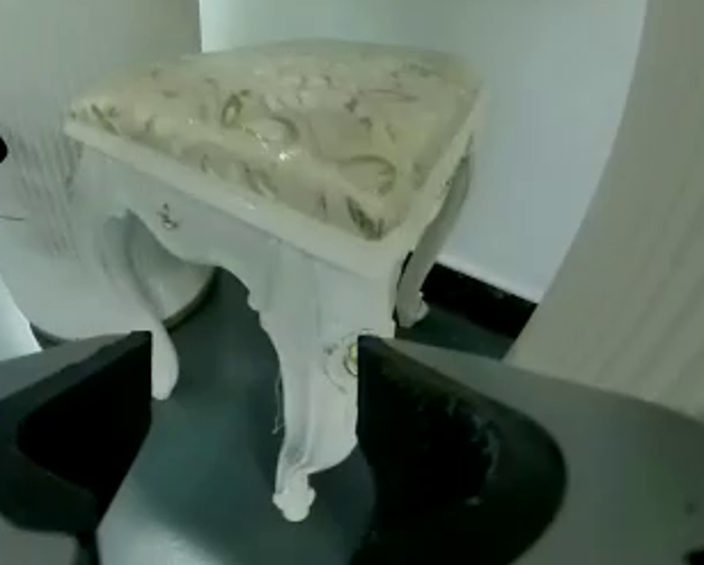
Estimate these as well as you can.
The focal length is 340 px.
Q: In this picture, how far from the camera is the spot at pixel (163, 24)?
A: 263 mm
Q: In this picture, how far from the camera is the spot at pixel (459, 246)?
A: 563 mm
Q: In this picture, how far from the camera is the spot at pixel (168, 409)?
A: 447 mm
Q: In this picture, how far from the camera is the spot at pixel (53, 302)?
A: 386 mm
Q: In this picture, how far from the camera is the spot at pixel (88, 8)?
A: 188 mm
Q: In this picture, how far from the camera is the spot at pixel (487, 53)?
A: 382 mm
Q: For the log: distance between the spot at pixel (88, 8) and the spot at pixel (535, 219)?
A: 598 mm
